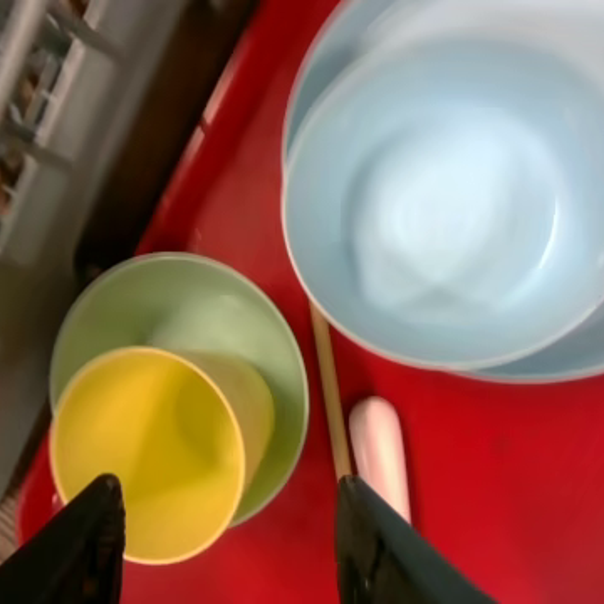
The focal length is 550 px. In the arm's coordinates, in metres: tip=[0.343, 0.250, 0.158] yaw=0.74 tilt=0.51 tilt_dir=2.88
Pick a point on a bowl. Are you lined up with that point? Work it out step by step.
Bowl: pixel (465, 195)
Spot straight below the gripper: (333, 377)
Offset right in the image ~ 0.056 m
Offset up in the image ~ 0.080 m
Image right, in the arm's axes = (cos(yaw), sin(yaw)) = (cos(0.74), sin(0.74)) = (0.738, 0.674)
Image up, in the arm's axes = (-sin(yaw), cos(yaw)) = (-0.674, 0.738)
Move = offset right * image right + offset up * image up = 0.056 * (0.738, 0.674) + 0.080 * (-0.674, 0.738) = (-0.013, 0.097) m
Goal = tip + move = (0.343, 0.250) + (-0.013, 0.097) = (0.330, 0.347) m
Distance to move = sqrt((-0.013)**2 + 0.097**2) = 0.098 m
Lined up (within 0.02 m)? 0.098 >= 0.02, so no
